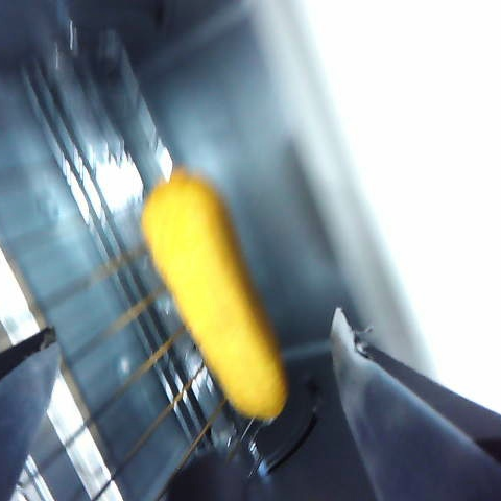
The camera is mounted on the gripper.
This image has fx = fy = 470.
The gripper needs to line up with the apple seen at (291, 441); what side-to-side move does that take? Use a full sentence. I can't answer that: there isn't an apple in the photo.
